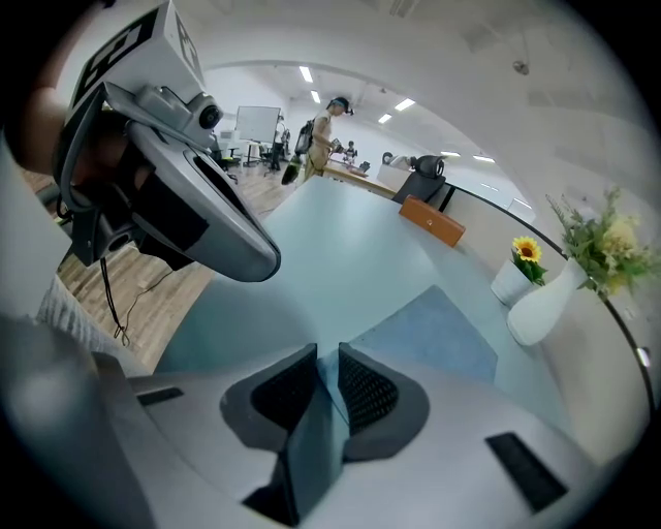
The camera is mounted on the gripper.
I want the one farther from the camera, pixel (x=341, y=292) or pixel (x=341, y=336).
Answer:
Pixel (x=341, y=292)
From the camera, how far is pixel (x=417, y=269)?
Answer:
About 26 cm
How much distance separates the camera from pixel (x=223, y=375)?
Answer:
About 8 cm
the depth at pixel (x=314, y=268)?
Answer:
About 18 cm
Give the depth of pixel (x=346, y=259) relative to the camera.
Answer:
About 22 cm
